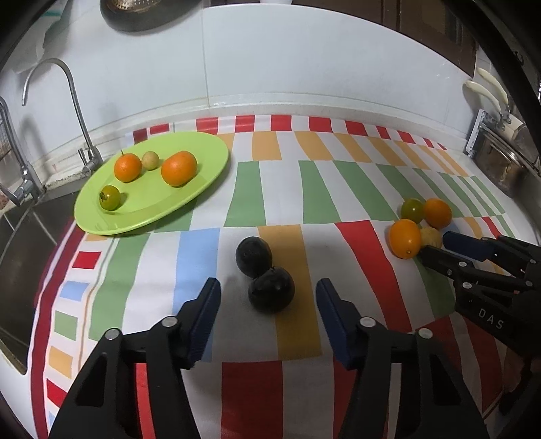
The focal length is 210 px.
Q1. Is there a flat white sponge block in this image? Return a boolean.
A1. False

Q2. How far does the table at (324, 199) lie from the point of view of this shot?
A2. I'd say 20.5 cm.

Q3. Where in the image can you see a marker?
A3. I don't see a marker.

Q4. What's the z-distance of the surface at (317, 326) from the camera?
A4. The surface at (317, 326) sits about 12.1 cm away.

